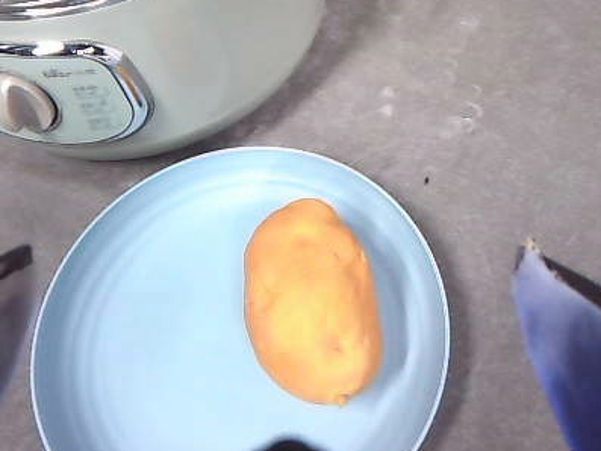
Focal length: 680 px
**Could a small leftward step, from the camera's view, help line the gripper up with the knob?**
Yes.

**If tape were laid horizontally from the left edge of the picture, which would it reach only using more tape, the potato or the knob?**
The potato.

